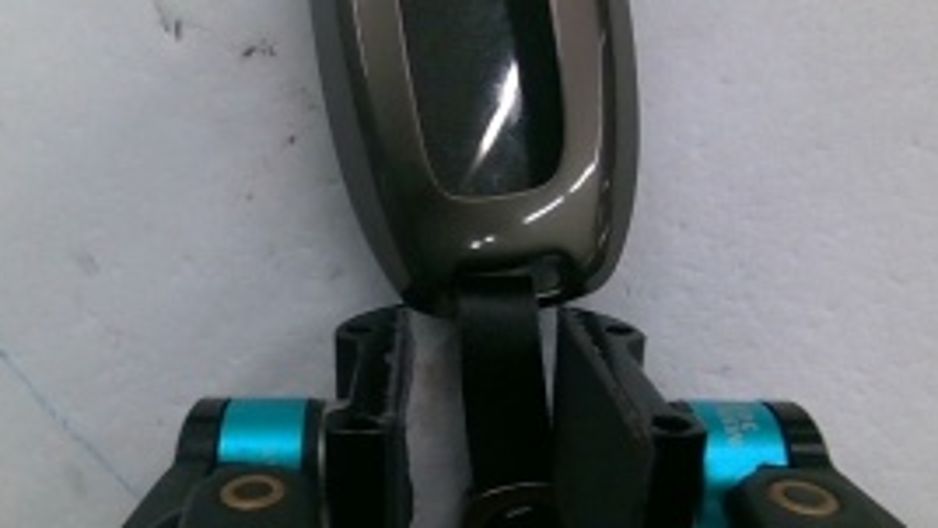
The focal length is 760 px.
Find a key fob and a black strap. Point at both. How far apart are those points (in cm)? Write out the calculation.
Key fob: pixel (467, 5), depth ≈ 9.9 cm
Black strap: pixel (509, 438), depth ≈ 8.9 cm
Offset in the image plane ≈ 5.6 cm
Depth offset = 9.9 - 8.9 = 1.0 cm
Distance = sqrt(offset in the image plane^2 + depth offset^2) = sqrt(5.6^2 + 1.0^2) = 5.7 cm
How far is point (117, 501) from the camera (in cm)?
11.7
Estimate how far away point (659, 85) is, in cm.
11.3
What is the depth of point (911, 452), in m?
0.11
